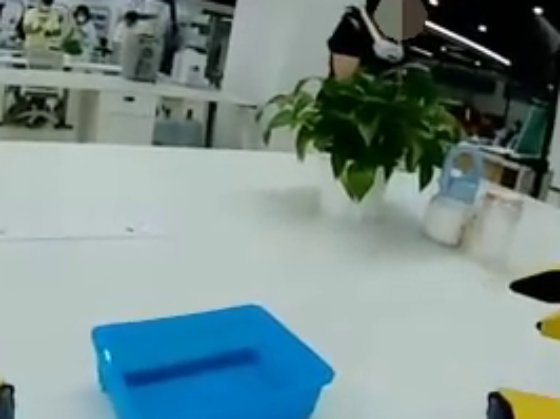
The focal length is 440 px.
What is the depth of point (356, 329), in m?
0.50
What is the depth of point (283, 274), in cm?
61.4
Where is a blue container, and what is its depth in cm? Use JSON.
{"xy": [196, 384], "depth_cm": 35.8}
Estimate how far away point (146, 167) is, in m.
1.02
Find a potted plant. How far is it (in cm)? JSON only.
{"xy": [380, 125], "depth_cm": 78.0}
